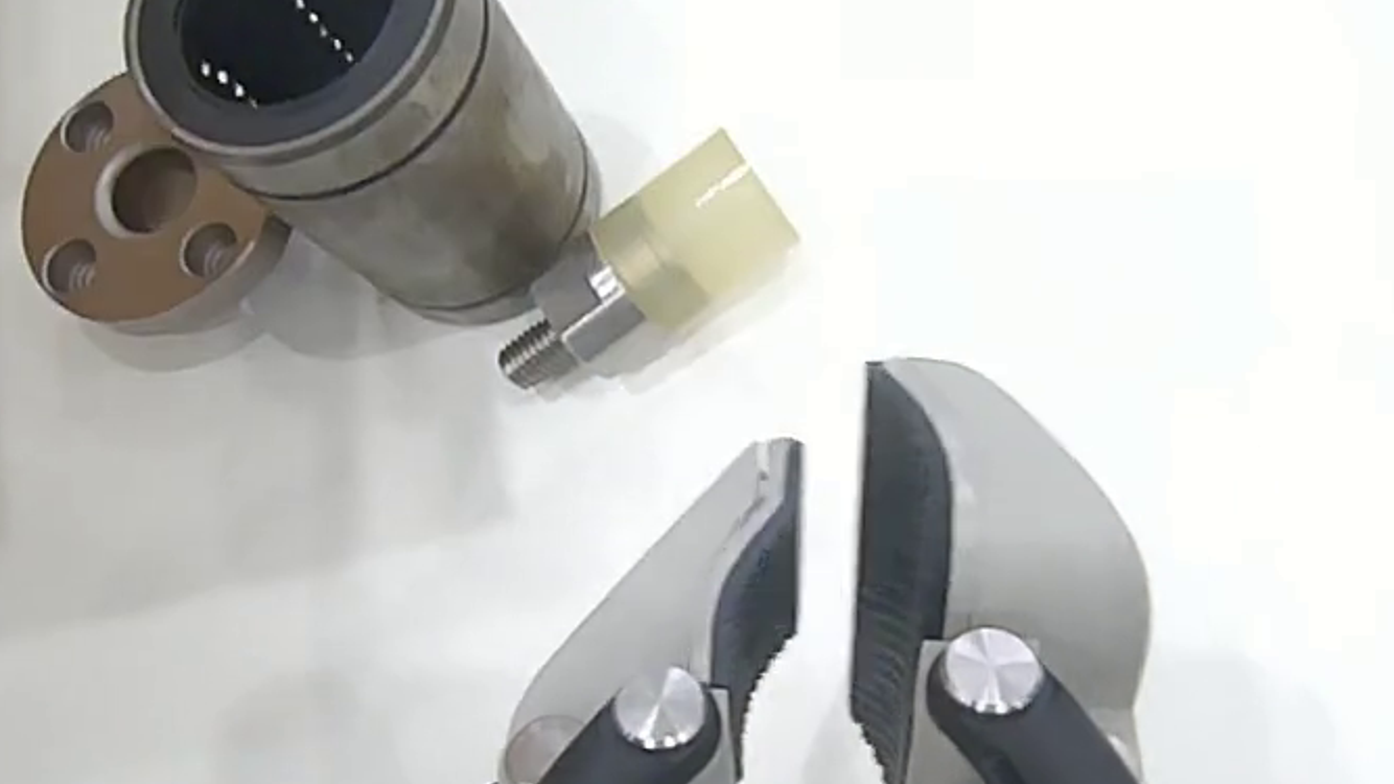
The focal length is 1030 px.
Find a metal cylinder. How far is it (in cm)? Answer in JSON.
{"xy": [358, 88], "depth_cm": 14.4}
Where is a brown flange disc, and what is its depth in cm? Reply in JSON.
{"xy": [138, 220], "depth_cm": 20.6}
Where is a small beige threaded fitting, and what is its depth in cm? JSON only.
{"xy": [669, 254], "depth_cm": 18.5}
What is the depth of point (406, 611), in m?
0.20
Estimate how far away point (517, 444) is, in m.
0.21
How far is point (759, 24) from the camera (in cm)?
22.1
